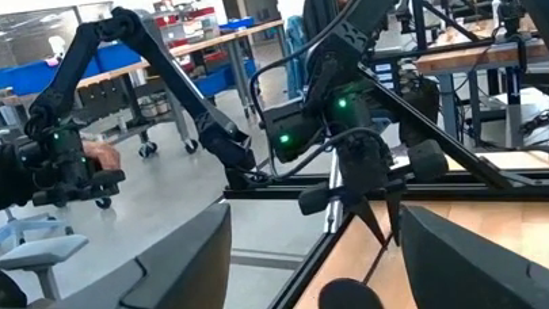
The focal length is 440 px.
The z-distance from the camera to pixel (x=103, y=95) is 3930mm.
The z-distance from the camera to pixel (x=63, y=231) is 3140mm.
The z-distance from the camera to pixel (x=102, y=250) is 2709mm.
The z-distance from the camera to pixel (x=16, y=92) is 3212mm.
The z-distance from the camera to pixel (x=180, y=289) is 68mm.
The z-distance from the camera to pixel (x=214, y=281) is 89mm.
